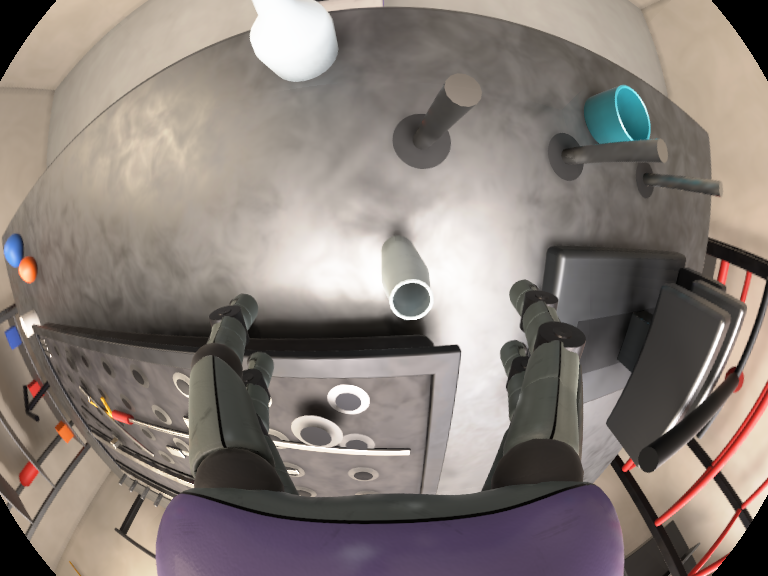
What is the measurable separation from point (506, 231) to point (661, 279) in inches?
12.39

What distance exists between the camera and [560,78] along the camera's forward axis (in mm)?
199

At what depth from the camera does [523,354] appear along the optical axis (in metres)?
0.13

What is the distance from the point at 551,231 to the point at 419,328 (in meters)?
0.20

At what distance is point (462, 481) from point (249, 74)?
78.1 cm

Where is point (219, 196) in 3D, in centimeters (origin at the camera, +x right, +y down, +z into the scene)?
(-19.1, -10.6, 25.1)

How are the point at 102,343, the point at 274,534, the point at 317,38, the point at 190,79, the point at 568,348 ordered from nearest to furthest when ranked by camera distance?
the point at 274,534 → the point at 568,348 → the point at 317,38 → the point at 190,79 → the point at 102,343

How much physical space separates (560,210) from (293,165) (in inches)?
12.26

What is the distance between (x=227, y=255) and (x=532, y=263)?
368 millimetres

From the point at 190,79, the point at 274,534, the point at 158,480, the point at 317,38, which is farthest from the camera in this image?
the point at 158,480

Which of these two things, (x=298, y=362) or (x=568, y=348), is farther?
(x=298, y=362)

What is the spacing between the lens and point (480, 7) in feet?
2.10

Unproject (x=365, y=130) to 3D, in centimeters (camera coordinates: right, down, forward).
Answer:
(-1.9, -16.0, 23.3)

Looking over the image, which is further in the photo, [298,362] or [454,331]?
[454,331]

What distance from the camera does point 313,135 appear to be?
233 mm

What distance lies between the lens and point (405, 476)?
329 mm

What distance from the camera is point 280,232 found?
26.8cm

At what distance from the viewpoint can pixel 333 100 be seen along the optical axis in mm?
220

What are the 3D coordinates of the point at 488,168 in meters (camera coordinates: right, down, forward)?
(0.112, -0.128, 0.246)

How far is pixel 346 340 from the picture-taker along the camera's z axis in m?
0.29

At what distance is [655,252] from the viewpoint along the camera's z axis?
0.25 m

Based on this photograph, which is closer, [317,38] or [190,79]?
[317,38]

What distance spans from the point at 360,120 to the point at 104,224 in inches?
17.52
